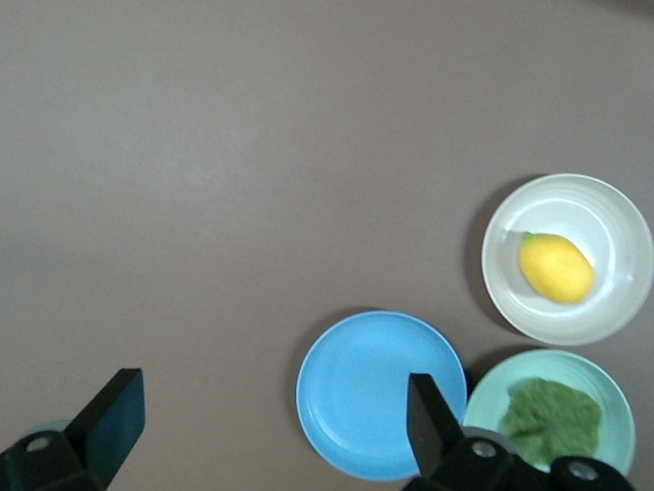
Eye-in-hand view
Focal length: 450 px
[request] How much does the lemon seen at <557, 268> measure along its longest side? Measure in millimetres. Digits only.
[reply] 94
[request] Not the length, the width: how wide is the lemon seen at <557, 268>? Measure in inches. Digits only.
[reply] 2.5
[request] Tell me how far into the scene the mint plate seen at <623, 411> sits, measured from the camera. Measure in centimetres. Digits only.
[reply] 52.1
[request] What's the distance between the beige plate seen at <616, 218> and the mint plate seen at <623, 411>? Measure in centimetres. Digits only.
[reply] 22.7
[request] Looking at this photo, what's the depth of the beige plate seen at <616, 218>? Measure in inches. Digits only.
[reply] 20.7
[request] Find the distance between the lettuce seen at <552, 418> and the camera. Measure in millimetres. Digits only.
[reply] 528
